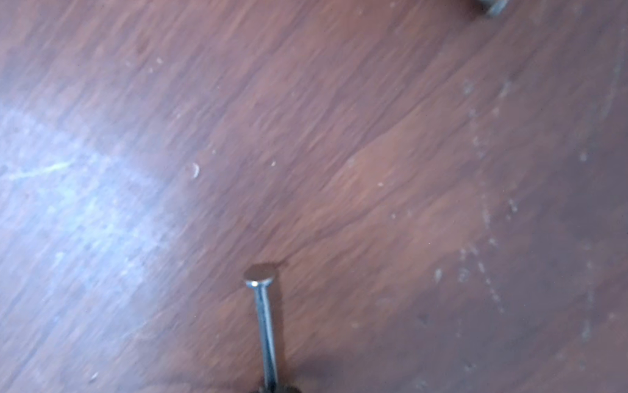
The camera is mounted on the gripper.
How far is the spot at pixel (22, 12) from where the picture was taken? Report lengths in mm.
Somewhere near 72 mm.
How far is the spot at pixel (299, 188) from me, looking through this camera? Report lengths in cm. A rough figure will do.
Maybe 9 cm.
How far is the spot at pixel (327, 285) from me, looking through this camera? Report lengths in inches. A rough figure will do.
About 4 in from the camera.
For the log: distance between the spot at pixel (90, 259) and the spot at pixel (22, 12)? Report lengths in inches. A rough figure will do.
I'd say 2 in.
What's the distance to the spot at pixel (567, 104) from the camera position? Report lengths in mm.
89 mm.
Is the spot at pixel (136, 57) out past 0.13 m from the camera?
nope
